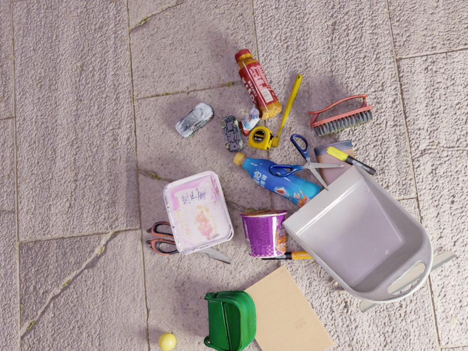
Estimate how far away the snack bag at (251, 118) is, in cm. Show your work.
Edge pixels: (259, 110), (241, 132)
True span across the line of sight ~ 6.6 cm
Span in the image = sqrt((259 - 241)**2 + (132 - 110)**2) = 28 px
Focal length ~ 450 px
Distance from the camera = focal length * true span / span in the image = 450 * 6.6 / 28 = 106.1 cm
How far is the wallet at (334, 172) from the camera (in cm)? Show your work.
Edge pixels: (320, 146), (329, 184)
True span across the line of sight ~ 9.3 cm
Span in the image = sqrt((329 - 320)**2 + (184 - 146)**2) = 39 px
Distance from the camera = focal length * true span / span in the image = 450 * 9.3 / 39 = 107.3 cm
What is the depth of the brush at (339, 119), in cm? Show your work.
Edge pixels: (310, 126), (372, 105)
True span across the line of sight ~ 15.0 cm
Span in the image = sqrt((372 - 310)**2 + (126 - 105)**2) = 65 px
Distance from the camera = focal length * true span / span in the image = 450 * 15.0 / 65 = 103.8 cm
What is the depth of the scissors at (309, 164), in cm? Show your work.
Edge pixels: (292, 134), (340, 167)
True span across the line of sight ~ 13.2 cm
Span in the image = sqrt((340 - 292)**2 + (167 - 134)**2) = 58 px
Distance from the camera = focal length * true span / span in the image = 450 * 13.2 / 58 = 102.4 cm
